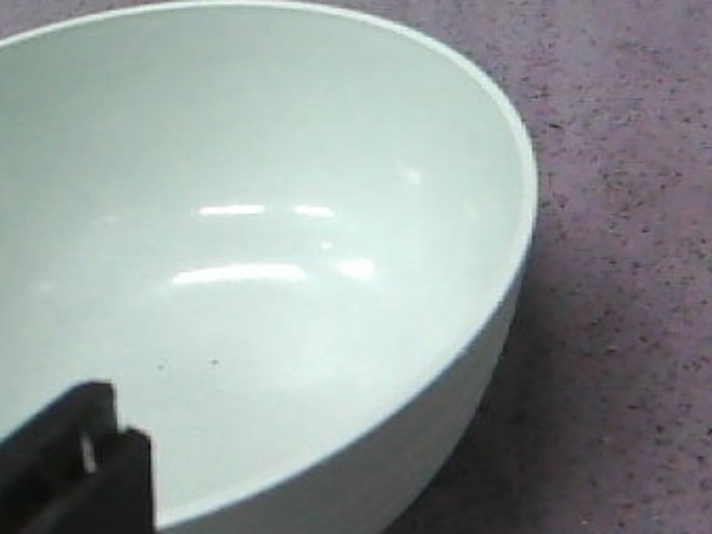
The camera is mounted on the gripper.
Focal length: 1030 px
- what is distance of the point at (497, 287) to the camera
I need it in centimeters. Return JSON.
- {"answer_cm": 22.0}
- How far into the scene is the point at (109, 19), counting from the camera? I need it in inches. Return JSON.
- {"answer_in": 13.1}
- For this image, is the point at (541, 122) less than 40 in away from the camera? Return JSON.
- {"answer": true}
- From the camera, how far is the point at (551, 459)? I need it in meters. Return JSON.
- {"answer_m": 0.306}
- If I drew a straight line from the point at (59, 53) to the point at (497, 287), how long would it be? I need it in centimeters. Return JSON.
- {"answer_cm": 18.0}
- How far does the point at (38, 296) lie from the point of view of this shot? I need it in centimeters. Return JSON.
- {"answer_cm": 34.0}
